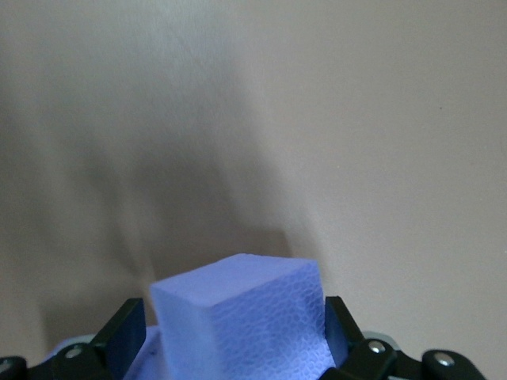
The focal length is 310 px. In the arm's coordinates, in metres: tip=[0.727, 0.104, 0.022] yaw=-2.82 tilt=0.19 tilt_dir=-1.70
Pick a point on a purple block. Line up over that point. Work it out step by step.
Purple block: at (246, 317)
Spot straight below the gripper: (235, 302)
Gap right in the picture: about 0.004 m
Gap up in the picture: about 0.006 m, ignoring height (the point only appears below the landing spot because of the viewpoint)
Picture right, in the arm's axes = (cos(yaw), sin(yaw)) = (cos(-2.82), sin(-2.82)) = (-0.949, -0.316)
Picture up, in the arm's axes = (-sin(yaw), cos(yaw)) = (0.316, -0.949)
Move = gap right * picture right + gap up * picture up = 0.004 * (-0.949, -0.316) + 0.006 * (0.316, -0.949) = (-0.002, -0.007) m
New position = tip + move = (0.727, 0.104) + (-0.002, -0.007) = (0.725, 0.097) m
Distance to move = sqrt((-0.002)^2 + (-0.007)^2) = 0.007 m
Already lined up (within 0.02 m)? 0.007 < 0.02, so yes
